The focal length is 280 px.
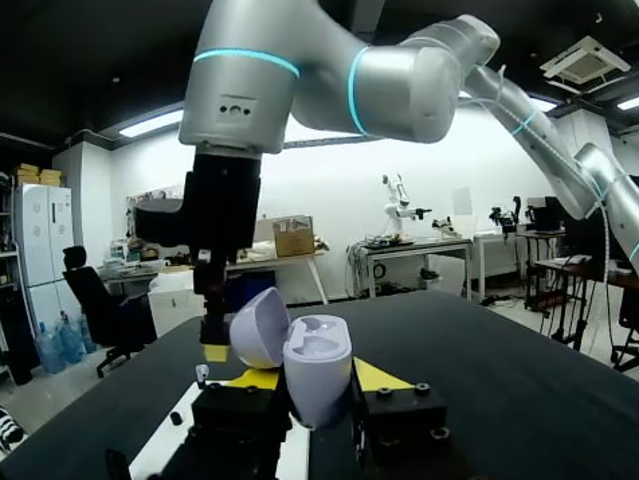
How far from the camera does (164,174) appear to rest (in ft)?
10.359

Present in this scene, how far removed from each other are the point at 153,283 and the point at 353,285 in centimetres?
204.1

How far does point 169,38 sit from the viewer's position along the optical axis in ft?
7.267

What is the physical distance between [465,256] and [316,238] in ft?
5.062

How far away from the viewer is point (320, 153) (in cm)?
313.3

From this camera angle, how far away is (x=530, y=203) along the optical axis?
3003mm

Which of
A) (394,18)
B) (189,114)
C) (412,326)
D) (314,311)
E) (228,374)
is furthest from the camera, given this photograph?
(394,18)

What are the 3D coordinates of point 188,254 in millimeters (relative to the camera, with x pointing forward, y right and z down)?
(3037, -1515, 158)

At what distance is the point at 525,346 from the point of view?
0.998 feet

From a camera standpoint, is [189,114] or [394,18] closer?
[189,114]

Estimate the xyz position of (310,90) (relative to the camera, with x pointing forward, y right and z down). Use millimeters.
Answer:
(239, -8, -139)

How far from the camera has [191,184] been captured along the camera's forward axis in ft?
0.694

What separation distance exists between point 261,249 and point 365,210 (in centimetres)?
123.7

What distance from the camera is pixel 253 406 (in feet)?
0.242

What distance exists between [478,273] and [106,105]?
200.56 inches

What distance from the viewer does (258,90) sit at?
190 mm

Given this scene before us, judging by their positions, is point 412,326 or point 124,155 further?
point 124,155

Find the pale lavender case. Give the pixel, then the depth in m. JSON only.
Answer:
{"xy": [316, 374], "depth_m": 0.093}
